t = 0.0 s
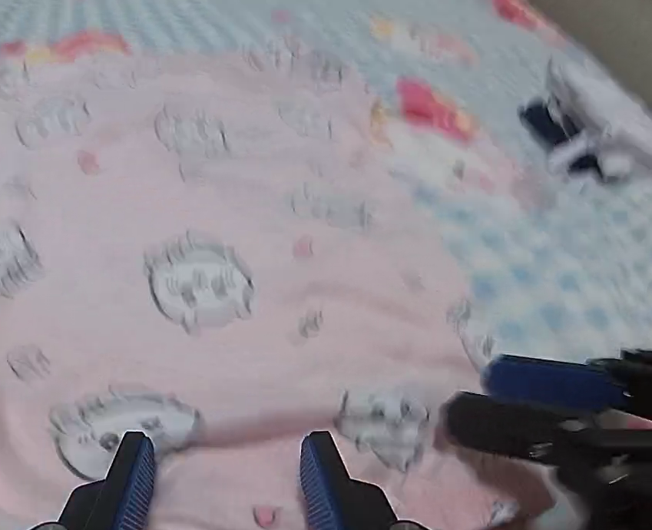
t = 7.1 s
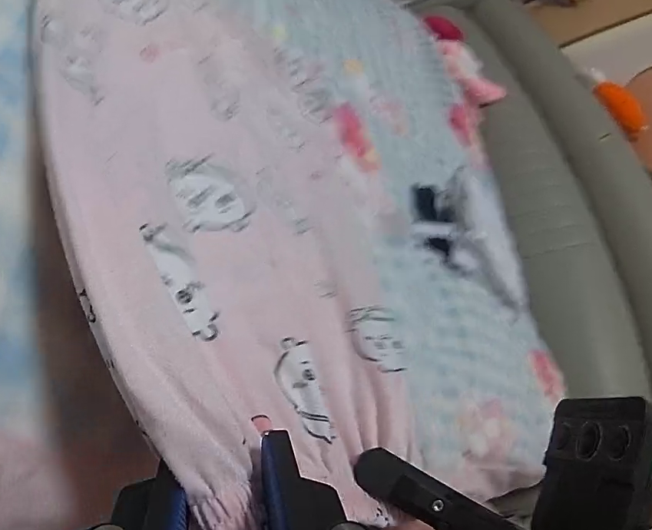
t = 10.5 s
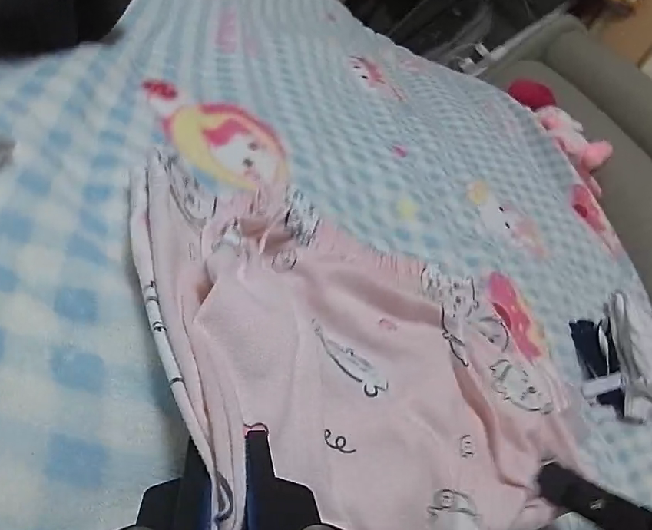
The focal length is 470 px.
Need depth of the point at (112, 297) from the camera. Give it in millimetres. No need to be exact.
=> Around 167 mm
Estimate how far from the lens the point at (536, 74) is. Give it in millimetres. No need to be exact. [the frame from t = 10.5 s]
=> Around 1319 mm
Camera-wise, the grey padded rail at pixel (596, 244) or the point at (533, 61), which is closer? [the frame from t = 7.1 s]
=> The grey padded rail at pixel (596, 244)
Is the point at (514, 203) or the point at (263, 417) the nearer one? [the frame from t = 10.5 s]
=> The point at (263, 417)
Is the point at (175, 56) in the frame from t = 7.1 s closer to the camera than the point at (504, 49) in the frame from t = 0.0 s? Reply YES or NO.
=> YES
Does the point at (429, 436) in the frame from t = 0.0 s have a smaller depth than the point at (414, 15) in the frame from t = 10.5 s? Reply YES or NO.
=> YES
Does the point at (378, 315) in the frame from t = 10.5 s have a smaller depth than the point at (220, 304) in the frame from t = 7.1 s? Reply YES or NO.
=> NO
